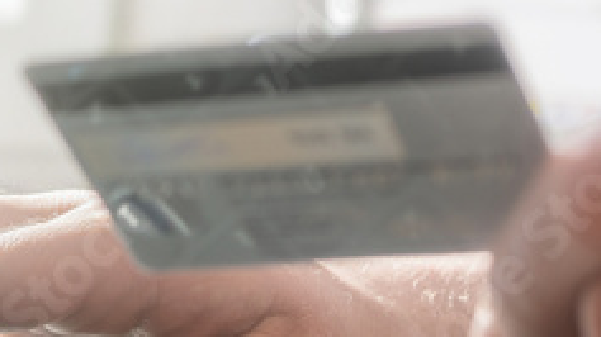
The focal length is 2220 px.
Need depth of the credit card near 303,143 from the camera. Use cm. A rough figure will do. 39 cm.
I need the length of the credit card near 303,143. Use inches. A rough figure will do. 3 in.
